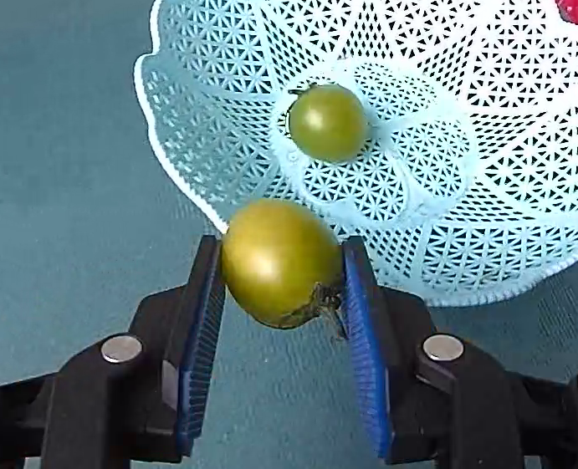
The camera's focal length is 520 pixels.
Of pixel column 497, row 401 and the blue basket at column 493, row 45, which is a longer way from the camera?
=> Of pixel column 497, row 401 and the blue basket at column 493, row 45, the one with the larger depth is the blue basket at column 493, row 45.
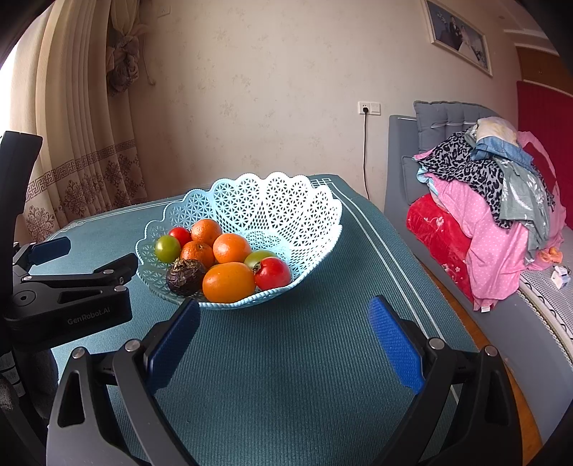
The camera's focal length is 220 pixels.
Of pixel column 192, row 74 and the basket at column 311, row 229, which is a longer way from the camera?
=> Of pixel column 192, row 74 and the basket at column 311, row 229, the one with the larger depth is pixel column 192, row 74.
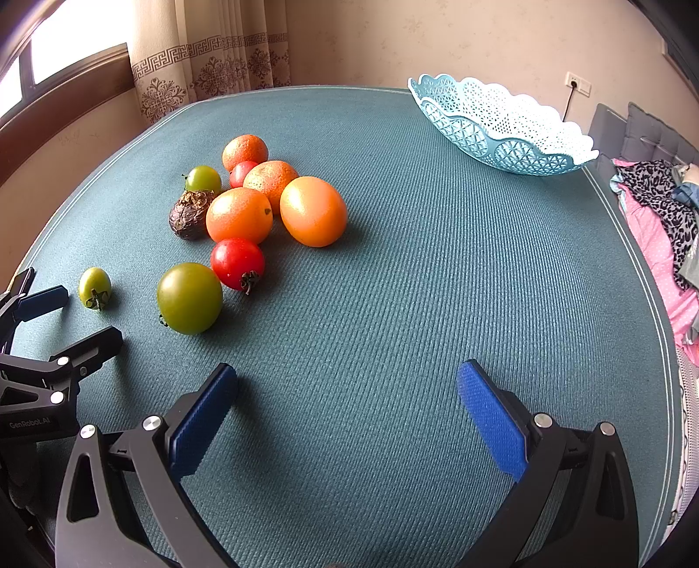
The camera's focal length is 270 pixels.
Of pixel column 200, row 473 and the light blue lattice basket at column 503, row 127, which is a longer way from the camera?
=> Of pixel column 200, row 473 and the light blue lattice basket at column 503, row 127, the one with the larger depth is the light blue lattice basket at column 503, row 127.
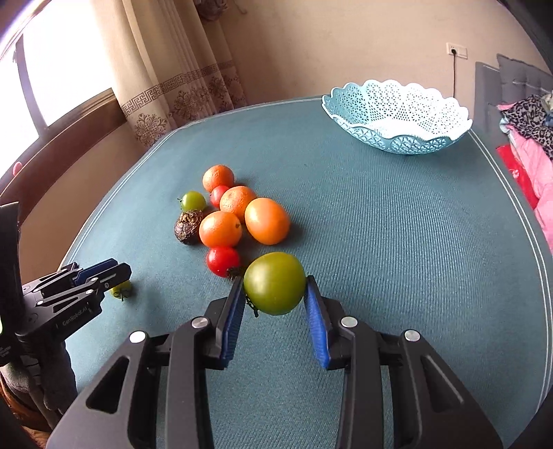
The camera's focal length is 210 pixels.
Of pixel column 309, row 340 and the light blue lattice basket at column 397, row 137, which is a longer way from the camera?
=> Of pixel column 309, row 340 and the light blue lattice basket at column 397, row 137, the one with the larger depth is the light blue lattice basket at column 397, row 137.
